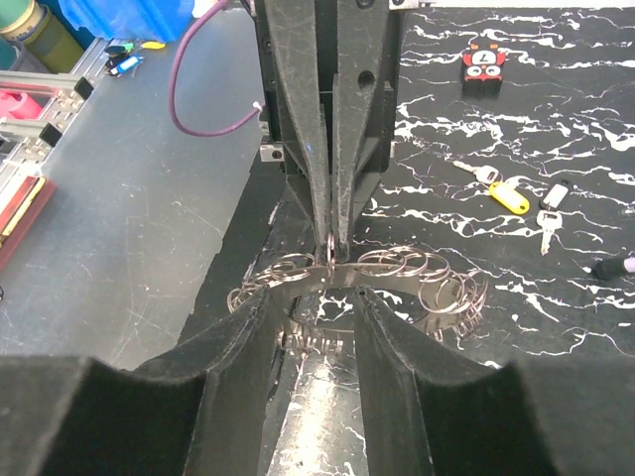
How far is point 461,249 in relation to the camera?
429mm

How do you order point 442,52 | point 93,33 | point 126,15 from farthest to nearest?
point 93,33, point 126,15, point 442,52

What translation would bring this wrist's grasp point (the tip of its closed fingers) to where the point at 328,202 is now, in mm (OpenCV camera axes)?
(6, -37, 21)

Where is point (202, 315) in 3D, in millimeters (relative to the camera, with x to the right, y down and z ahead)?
(-136, 87, 458)

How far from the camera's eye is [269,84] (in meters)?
0.203

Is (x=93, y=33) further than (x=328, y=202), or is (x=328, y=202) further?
(x=93, y=33)

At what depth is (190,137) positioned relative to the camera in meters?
0.598

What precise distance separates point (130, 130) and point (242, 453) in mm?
665

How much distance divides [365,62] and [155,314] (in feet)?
1.341

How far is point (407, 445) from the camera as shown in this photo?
0.200 ft

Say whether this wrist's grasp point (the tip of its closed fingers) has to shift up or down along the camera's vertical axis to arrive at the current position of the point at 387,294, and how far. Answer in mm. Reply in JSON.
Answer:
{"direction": "down", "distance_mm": 37}

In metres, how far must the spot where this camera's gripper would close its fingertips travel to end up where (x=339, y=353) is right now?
0.274

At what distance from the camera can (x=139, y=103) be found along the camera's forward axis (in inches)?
26.03

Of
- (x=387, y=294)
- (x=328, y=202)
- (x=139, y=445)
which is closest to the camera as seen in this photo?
(x=139, y=445)

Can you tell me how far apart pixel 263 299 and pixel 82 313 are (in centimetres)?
47.4

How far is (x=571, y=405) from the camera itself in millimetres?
31

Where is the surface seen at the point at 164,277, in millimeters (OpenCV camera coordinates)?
(-196, 45, 494)

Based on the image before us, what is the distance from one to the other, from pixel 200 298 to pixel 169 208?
15.2cm

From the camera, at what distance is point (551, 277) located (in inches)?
15.63

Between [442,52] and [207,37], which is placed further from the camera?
[207,37]

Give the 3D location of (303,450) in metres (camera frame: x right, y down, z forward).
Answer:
(-0.014, 0.202, 0.373)

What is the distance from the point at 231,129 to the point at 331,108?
43.2cm

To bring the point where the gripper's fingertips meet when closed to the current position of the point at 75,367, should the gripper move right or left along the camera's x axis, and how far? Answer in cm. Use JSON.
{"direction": "left", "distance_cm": 1.9}

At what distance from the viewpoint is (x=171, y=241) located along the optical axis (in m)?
0.517

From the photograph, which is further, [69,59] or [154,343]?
[69,59]

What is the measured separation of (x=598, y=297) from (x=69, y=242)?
2.163ft

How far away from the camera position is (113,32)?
0.751 metres
